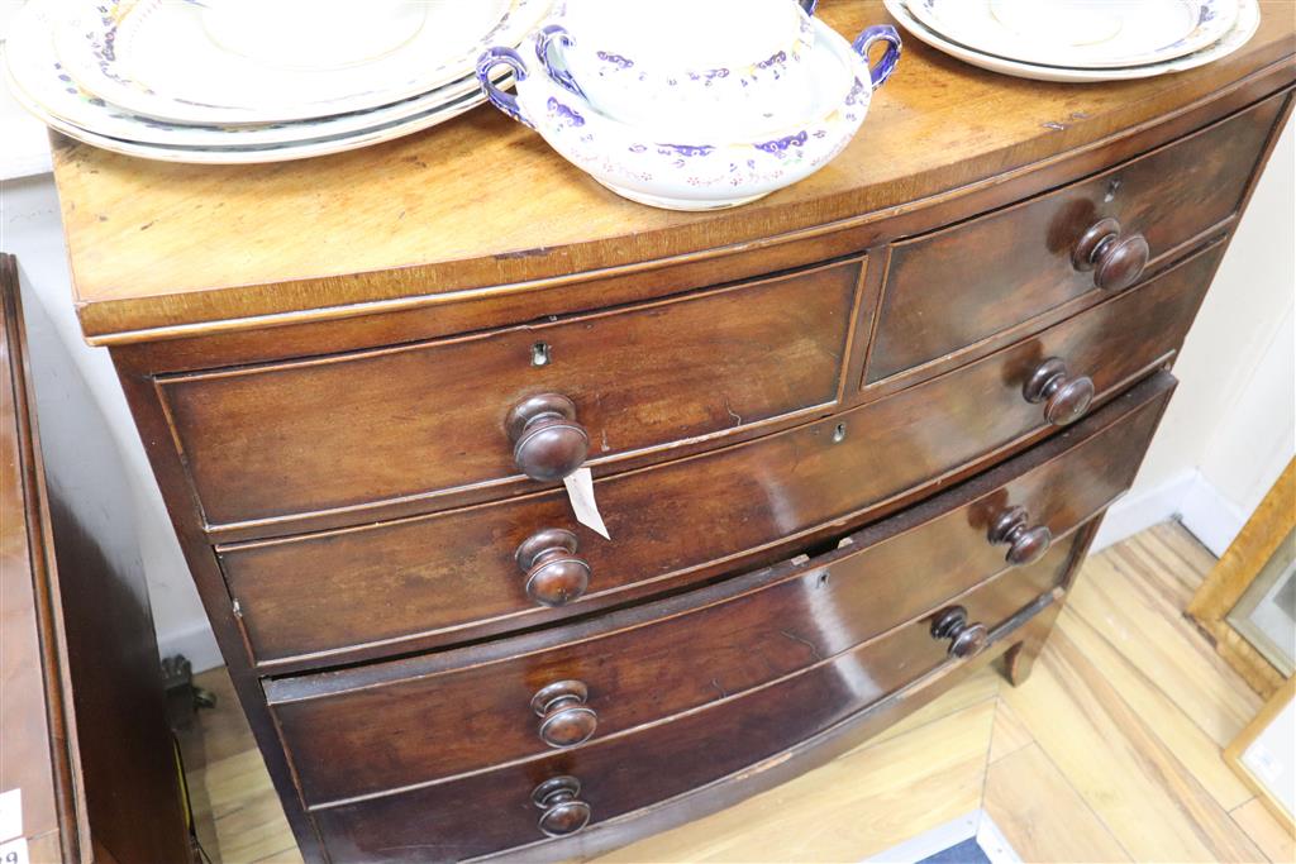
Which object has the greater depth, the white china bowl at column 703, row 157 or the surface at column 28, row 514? The surface at column 28, row 514
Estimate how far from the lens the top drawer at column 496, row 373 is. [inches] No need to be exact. 42 inches
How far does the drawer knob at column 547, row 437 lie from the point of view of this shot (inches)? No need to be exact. 42 inches
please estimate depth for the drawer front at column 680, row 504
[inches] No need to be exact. 48 inches
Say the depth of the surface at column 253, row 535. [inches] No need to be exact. 43 inches
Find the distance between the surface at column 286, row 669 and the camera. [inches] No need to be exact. 48 inches
